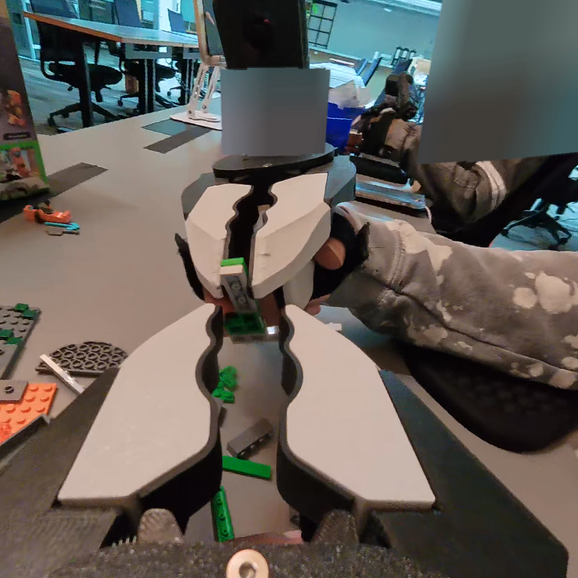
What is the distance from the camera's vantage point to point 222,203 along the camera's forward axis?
169 mm

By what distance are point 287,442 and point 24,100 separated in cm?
50.2

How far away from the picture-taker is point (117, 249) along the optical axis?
14.50 inches

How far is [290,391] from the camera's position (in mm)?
101

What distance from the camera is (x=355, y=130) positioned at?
1020mm

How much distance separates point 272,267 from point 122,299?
0.23 metres

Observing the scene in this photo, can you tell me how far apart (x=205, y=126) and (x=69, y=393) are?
98.6 centimetres

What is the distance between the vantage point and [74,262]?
329 millimetres

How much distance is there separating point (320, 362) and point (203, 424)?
38mm

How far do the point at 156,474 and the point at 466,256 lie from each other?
0.998ft

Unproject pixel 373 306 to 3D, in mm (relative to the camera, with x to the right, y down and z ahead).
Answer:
(69, 17, 302)

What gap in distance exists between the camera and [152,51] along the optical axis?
315.8 centimetres

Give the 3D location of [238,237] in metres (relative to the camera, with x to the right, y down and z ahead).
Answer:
(-0.023, -0.022, 0.156)

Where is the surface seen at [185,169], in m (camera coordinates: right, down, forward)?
(-0.196, -0.218, 0.664)

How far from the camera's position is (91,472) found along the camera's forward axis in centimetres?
5.9

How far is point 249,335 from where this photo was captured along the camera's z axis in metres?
0.15

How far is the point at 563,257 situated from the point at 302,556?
36.5 centimetres

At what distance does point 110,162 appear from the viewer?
0.60 metres
